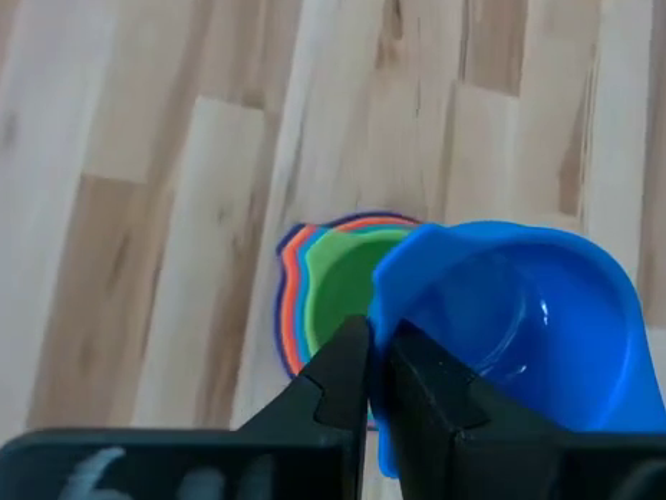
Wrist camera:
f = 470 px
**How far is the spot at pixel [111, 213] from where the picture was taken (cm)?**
21.9

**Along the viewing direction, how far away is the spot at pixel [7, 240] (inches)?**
8.2

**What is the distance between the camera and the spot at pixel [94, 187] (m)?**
0.219

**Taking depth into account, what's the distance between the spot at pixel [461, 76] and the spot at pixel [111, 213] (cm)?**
20.1

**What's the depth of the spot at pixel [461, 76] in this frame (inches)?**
10.4

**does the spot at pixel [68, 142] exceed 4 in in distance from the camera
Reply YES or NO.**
YES

